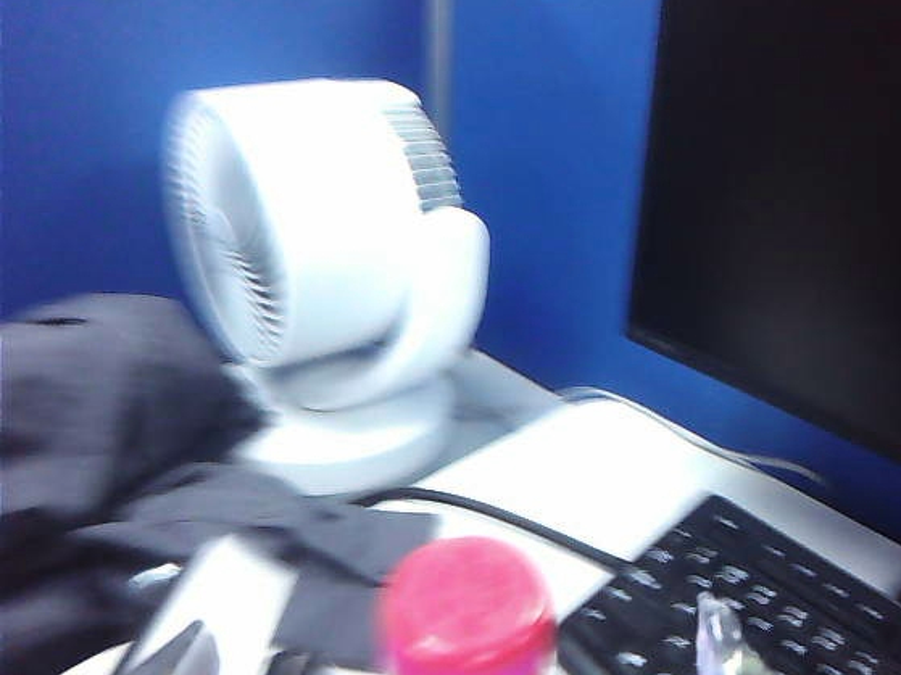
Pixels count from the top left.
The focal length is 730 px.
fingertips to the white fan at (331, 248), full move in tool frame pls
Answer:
left 12 cm, down 11 cm and forward 37 cm
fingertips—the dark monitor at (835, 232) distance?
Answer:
29 cm
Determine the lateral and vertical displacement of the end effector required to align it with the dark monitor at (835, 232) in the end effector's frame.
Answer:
right 14 cm and down 5 cm
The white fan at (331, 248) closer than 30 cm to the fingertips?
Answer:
no
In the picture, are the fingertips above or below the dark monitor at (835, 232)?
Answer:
below
